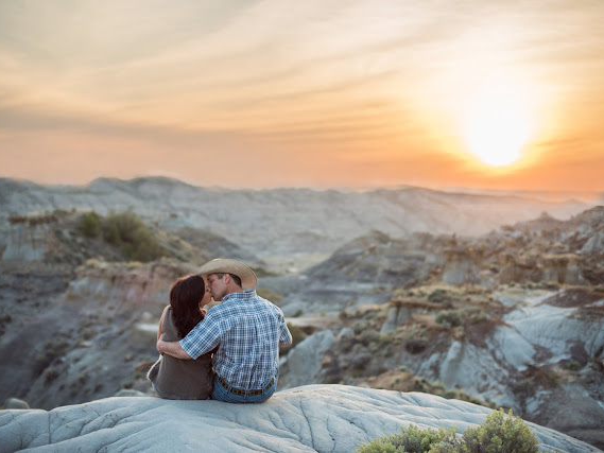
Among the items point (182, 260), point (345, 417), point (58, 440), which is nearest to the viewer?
point (58, 440)

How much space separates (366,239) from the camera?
60439 mm

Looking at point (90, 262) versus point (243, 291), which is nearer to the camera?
point (243, 291)

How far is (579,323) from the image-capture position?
11.8 meters

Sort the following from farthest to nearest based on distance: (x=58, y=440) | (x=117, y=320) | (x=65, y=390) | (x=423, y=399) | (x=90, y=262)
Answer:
(x=90, y=262) → (x=117, y=320) → (x=65, y=390) → (x=423, y=399) → (x=58, y=440)

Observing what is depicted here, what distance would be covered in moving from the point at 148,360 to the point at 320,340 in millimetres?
7289

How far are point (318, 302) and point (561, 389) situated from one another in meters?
25.1

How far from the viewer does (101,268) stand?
2559 cm

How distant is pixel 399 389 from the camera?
429 inches

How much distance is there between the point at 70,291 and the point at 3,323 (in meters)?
3.39

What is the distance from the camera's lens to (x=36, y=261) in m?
28.0

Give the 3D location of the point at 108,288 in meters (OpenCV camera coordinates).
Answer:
(-10.47, 3.34, 24.68)

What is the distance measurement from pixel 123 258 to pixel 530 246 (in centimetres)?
2922

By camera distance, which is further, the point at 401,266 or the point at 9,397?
the point at 401,266

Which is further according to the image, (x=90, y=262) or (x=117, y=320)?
(x=90, y=262)

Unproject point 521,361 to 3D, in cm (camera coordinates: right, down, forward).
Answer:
(561, 345, 1182)

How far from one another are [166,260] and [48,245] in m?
7.89

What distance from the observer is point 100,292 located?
24562 millimetres

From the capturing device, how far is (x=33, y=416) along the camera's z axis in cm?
467

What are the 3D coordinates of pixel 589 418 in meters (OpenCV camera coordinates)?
(5.72, 3.82, 9.23)

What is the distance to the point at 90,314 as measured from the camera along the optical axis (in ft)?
77.1

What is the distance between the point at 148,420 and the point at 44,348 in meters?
19.9

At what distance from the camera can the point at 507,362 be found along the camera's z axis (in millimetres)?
11946
